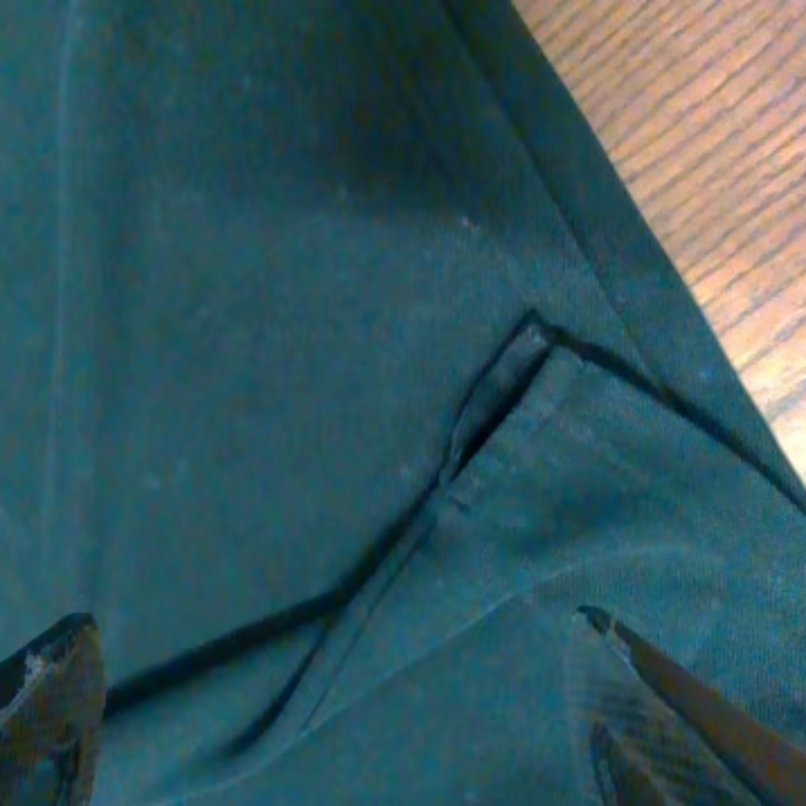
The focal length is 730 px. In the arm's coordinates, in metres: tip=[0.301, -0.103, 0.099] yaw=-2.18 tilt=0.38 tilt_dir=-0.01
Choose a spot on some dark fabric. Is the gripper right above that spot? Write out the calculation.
Dark fabric: at (57, 347)
Going straight down, the gripper lands at: (419, 483)
Error right in the picture ≈ -0.110 m
Error up in the picture ≈ 0.035 m
Picture right, in the arm's axes = (cos(yaw), sin(yaw)) = (cos(-2.18), sin(-2.18)) = (-0.572, -0.820)
Picture up, in the arm's axes = (-sin(yaw), cos(yaw)) = (0.820, -0.572)
Move = error right × picture right + error up × picture up = -0.110 × (-0.572, -0.820) + 0.035 × (0.820, -0.572) = (0.092, 0.070) m
Goal = tip + move = (0.301, -0.103) + (0.092, 0.070) = (0.393, -0.033) m
Distance to move = √(0.092² + 0.070²) = 0.116 m
Lined up (within 0.02 m)? 0.116 ≥ 0.02, so no
